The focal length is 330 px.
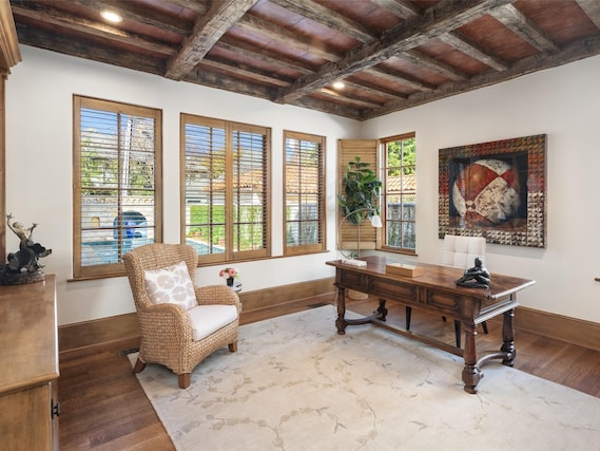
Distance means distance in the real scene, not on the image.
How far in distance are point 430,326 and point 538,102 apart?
8.75 feet

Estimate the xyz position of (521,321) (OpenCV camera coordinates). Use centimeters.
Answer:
(246, 107, 362)

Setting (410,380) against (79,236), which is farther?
(79,236)

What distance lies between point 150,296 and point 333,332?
73.8 inches

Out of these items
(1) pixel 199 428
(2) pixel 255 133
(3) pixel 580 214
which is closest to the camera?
(1) pixel 199 428

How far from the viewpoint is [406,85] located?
410 cm

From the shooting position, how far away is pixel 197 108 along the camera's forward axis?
3.94 meters

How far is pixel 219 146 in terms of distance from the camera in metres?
4.12

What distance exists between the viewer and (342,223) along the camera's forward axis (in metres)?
5.19

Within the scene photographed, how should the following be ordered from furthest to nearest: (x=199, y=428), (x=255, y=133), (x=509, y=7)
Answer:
(x=255, y=133) > (x=509, y=7) > (x=199, y=428)

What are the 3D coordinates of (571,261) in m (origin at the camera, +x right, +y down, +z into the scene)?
(2.73, 0.36, 3.25)

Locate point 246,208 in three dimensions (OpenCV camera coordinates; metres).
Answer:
(-0.69, -0.22, 4.37)

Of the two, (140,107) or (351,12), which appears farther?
(140,107)

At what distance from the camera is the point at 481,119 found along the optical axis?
3.92 m

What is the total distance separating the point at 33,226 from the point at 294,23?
2.73 m

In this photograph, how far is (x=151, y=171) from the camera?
3.66 m

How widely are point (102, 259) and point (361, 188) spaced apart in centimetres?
331

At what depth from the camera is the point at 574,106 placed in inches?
126

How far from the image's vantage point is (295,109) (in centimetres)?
477

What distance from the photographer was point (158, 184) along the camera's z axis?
3683 millimetres

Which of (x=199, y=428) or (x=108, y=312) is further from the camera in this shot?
(x=108, y=312)

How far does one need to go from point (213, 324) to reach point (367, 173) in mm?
3230

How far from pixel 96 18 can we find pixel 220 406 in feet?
10.5
